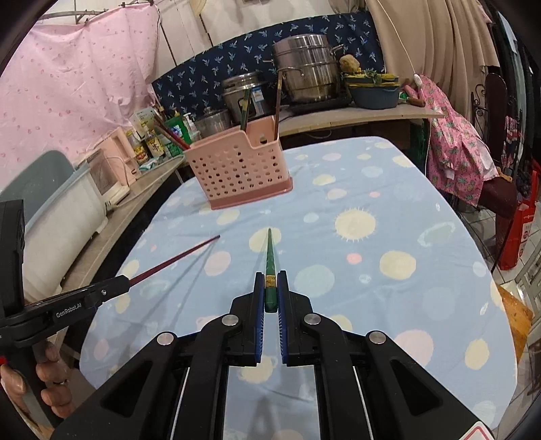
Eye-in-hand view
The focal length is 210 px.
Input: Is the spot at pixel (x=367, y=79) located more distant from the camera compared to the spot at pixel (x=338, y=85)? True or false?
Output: False.
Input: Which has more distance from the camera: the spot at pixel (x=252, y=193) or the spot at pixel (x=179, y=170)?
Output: spot at pixel (x=179, y=170)
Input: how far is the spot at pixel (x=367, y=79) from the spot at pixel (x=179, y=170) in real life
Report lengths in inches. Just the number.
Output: 33
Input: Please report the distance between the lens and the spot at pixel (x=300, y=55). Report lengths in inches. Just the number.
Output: 25
